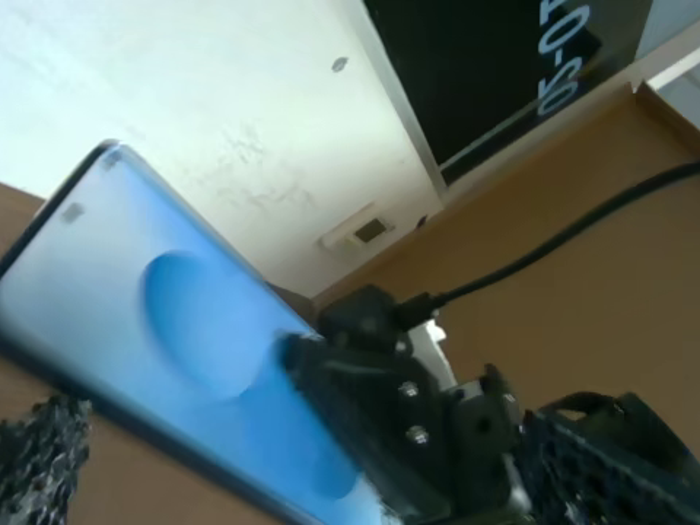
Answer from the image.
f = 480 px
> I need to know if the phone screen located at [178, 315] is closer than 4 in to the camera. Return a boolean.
False
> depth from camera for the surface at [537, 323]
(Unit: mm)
922 mm
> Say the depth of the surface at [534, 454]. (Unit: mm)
97 mm
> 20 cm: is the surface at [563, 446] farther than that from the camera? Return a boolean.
False
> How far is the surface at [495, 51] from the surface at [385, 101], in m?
0.22 m
